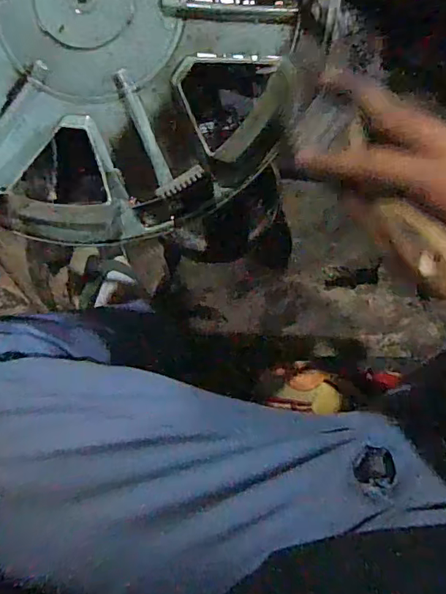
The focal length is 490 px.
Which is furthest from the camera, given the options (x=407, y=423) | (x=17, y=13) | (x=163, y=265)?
(x=163, y=265)

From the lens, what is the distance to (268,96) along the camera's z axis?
325mm

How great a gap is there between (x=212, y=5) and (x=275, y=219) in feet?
1.479

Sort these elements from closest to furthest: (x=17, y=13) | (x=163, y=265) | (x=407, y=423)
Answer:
1. (x=17, y=13)
2. (x=407, y=423)
3. (x=163, y=265)

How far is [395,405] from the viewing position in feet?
1.385

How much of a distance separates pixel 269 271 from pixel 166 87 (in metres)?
0.462

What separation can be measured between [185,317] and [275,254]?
175 millimetres

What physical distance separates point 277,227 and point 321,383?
301 millimetres

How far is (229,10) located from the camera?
0.338 m

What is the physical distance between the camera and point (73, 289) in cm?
78.2

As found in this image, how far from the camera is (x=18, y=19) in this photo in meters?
0.340

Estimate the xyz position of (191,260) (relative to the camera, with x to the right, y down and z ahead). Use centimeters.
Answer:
(-5.3, -6.6, 78.8)

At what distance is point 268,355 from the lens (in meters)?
0.792

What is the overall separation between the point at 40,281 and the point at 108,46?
53.0 cm

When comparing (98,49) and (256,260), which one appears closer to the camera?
(98,49)

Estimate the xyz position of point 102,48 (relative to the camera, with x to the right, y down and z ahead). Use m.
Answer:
(-0.091, -0.188, 0.345)

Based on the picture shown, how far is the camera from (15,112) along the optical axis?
360mm

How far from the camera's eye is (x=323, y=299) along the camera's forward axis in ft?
2.529

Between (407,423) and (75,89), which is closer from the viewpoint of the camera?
(75,89)

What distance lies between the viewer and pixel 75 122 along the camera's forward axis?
355mm

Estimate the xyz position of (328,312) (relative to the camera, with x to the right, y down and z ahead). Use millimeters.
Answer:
(160, 16, 771)

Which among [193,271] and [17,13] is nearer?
[17,13]

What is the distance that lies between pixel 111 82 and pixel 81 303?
18.74 inches
